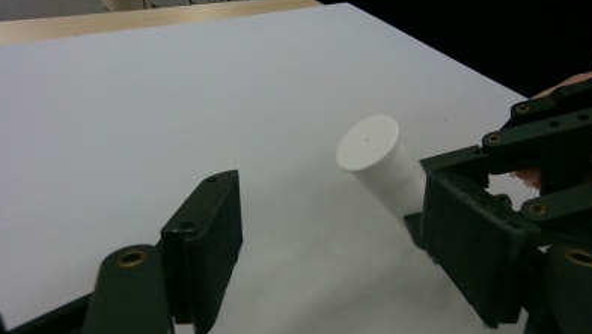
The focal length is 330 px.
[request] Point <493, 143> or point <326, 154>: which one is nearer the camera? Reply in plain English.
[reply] Point <493, 143>.
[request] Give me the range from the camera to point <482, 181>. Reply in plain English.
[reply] About 15.3 cm from the camera.
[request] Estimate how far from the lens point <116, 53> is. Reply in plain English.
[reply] Maybe 31.4 cm.
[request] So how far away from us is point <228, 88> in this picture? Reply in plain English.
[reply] The depth is 30.9 cm.
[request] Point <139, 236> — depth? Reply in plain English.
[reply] Estimated at 18.4 cm.
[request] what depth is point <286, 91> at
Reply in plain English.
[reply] The depth is 32.3 cm.
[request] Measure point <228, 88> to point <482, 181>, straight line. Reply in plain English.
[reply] They're about 23.3 cm apart.
